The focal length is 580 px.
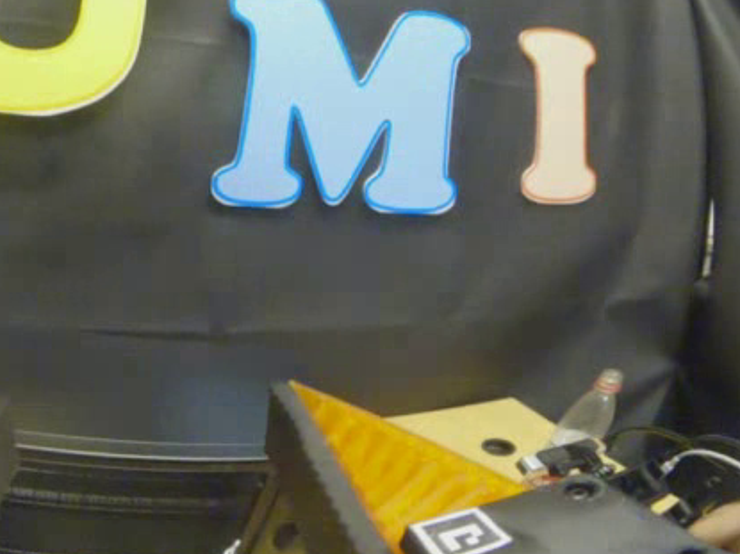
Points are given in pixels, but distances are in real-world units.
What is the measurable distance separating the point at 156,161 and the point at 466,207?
45.4 cm

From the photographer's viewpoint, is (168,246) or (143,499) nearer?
(143,499)

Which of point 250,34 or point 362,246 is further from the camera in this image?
point 362,246

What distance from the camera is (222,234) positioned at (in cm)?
67.9

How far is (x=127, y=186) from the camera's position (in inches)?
23.86

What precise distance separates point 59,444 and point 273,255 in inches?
16.51

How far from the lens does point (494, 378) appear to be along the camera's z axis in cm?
99.0

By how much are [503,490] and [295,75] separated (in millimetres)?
651

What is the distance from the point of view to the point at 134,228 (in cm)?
62.7

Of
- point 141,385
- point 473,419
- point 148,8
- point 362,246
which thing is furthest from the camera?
point 473,419

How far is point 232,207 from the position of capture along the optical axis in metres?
0.674

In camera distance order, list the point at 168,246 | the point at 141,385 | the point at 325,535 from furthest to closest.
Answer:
the point at 168,246 > the point at 141,385 > the point at 325,535

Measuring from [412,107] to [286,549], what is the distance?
0.612 m

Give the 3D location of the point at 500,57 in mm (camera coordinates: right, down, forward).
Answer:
(220, -346, 798)

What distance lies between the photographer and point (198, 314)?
0.700 meters

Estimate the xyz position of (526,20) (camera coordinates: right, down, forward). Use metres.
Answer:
(0.285, -0.420, 0.808)

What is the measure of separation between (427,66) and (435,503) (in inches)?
29.08

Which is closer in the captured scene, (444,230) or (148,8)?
(148,8)

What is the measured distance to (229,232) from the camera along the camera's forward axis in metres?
0.683

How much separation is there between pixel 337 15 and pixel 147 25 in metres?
0.251

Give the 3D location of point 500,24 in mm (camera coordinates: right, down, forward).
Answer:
(229, -402, 784)

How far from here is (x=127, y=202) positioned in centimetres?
61.2

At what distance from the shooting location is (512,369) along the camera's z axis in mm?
1004
